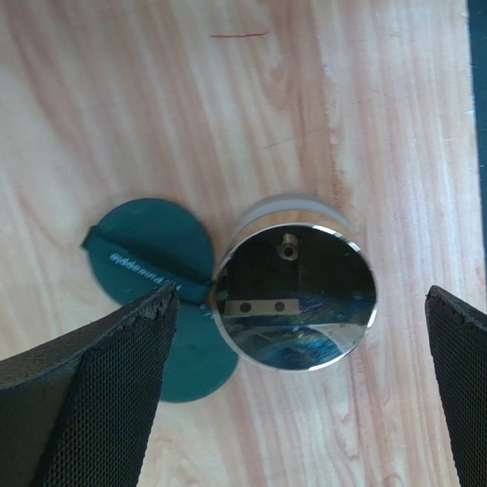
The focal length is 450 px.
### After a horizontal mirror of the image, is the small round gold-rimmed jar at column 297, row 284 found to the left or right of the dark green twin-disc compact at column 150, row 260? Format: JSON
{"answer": "left"}

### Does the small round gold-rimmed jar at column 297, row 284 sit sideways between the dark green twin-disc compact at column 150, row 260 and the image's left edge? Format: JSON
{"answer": "no"}

